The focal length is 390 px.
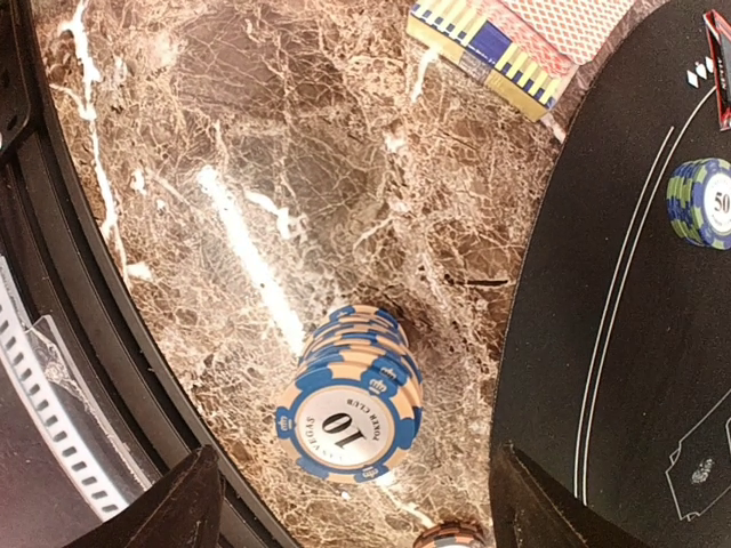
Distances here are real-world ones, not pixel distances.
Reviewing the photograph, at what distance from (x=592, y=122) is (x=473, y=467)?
163 millimetres

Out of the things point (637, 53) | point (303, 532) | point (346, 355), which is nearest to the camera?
point (346, 355)

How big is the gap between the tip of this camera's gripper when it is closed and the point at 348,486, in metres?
0.09

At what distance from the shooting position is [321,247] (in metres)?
0.15

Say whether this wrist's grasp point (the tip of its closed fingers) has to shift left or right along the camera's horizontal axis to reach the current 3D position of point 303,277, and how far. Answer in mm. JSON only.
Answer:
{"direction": "left", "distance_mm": 21}

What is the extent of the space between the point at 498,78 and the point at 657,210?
9.5 cm

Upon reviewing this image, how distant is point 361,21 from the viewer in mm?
142

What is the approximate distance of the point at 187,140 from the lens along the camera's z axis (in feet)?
0.50

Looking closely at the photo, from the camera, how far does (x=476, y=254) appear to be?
151 mm

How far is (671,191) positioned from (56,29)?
0.34 metres

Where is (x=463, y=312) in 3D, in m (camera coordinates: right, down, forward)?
(0.044, 0.015, 0.154)

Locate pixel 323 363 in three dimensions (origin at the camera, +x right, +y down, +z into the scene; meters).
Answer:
(-0.008, 0.024, 0.103)

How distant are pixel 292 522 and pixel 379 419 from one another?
4.75 inches

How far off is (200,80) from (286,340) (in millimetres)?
121

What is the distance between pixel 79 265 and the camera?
0.17 metres

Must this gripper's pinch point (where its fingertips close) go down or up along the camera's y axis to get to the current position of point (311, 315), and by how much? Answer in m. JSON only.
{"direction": "up", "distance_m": 0.035}

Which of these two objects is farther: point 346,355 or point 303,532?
point 303,532

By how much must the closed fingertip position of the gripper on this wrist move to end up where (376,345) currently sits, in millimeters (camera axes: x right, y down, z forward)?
(6, -32, 17)

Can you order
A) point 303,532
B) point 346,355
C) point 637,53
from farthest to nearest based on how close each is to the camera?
point 303,532 > point 637,53 > point 346,355

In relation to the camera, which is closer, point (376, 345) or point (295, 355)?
point (376, 345)

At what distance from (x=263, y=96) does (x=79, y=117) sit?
0.10 meters

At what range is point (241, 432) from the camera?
0.17m

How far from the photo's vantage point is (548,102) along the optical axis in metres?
0.12

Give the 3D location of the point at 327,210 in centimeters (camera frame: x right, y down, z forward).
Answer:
(-1.1, -2.5, 15.3)

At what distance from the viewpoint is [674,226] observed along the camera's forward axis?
5.42 inches

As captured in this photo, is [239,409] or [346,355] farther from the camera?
[239,409]

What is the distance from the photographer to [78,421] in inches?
6.87
